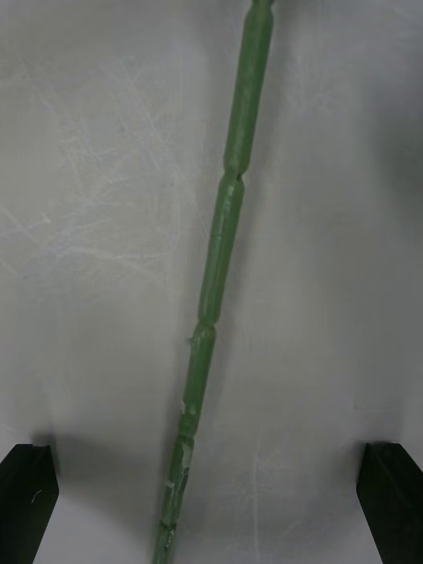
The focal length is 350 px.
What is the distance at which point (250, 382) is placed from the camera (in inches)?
3.91

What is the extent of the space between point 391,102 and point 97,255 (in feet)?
0.264

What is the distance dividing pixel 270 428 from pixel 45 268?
0.080 metres

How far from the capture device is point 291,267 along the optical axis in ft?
0.293

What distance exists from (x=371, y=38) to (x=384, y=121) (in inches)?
0.70

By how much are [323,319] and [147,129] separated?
0.216 ft

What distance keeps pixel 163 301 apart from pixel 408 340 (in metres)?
0.068

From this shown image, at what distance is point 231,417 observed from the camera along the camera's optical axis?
0.105 metres

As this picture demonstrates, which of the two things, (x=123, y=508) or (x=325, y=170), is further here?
(x=123, y=508)

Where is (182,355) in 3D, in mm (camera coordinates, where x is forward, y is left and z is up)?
(99, 8, -21)

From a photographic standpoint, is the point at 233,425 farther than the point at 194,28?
Yes

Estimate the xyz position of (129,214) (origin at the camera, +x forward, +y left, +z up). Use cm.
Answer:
(8.7, 2.0, 1.7)

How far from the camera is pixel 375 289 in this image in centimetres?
9.0

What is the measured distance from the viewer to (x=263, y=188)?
0.085 meters

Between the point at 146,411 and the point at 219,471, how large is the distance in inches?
1.25

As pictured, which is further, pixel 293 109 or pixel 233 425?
pixel 233 425

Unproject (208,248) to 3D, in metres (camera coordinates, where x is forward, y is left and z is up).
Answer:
(0.091, 0.000, 0.009)

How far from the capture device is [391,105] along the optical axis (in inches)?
3.11

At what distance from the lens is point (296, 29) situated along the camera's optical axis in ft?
0.255

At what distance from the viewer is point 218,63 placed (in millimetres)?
78

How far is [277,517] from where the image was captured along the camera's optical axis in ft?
0.374
